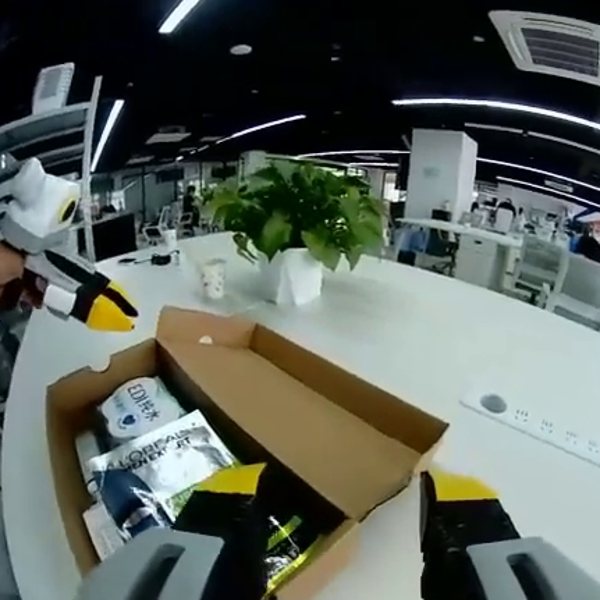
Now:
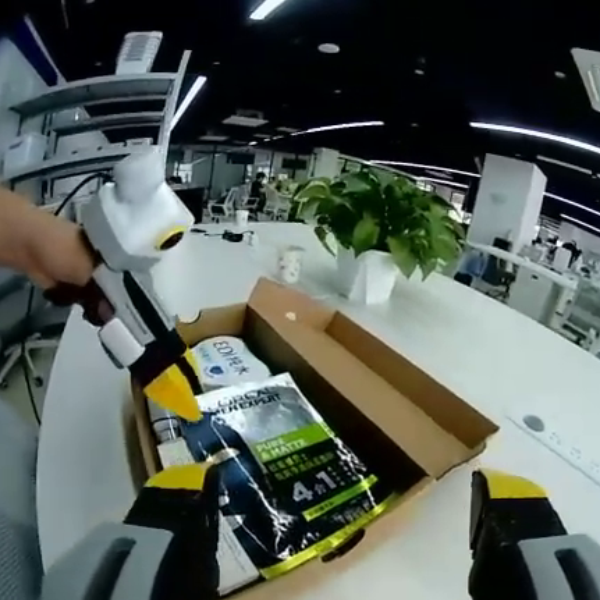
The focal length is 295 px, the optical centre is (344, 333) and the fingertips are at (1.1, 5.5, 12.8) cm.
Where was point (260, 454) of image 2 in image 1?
[173, 510]
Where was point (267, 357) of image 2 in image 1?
[182, 393]
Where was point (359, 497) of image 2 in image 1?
[281, 546]
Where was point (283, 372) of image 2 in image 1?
[194, 410]
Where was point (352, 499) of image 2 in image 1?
[273, 549]
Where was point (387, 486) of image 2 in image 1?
[313, 528]
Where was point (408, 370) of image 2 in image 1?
[339, 379]
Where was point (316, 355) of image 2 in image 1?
[228, 384]
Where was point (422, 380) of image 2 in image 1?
[355, 387]
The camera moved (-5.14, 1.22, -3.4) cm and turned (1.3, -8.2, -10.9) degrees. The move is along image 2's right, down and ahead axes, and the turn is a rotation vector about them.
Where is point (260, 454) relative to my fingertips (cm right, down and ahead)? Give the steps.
Match in image 1: (173, 510)
Lens distortion: too large to triangulate
Estimated depth ≈ 19.1 cm
Right of the camera ≈ -6.0 cm
Down from the camera ≈ 8.6 cm
From the fingertips = (right, down, depth) - fingertips = (-6.0, 8.6, 19.1) - (1.1, 5.5, 12.8) = (-7.1, 3.1, 6.3) cm
Between the fingers? no
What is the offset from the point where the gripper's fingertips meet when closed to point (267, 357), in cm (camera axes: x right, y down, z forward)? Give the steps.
Match in image 1: (182, 393)
Lens distortion: too large to triangulate
Estimated depth ≈ 31.4 cm
Right of the camera ≈ -8.4 cm
Down from the camera ≈ 2.6 cm
From the fingertips = (right, down, depth) - fingertips = (-8.4, 2.6, 31.4) - (1.1, 5.5, 12.8) = (-9.5, -2.9, 18.6) cm
Between the fingers? no
